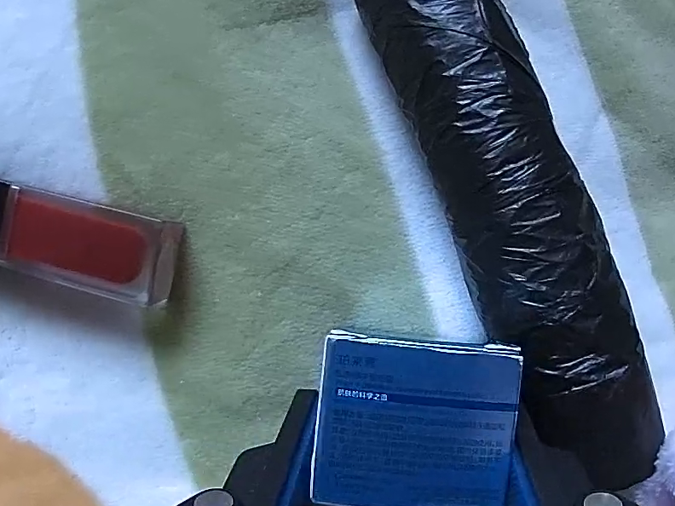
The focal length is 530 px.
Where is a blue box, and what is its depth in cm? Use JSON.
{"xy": [416, 423], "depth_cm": 9.9}
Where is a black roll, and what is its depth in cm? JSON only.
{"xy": [534, 250], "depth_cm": 11.3}
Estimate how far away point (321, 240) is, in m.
0.12
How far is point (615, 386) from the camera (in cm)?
11.3
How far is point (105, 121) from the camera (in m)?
0.11
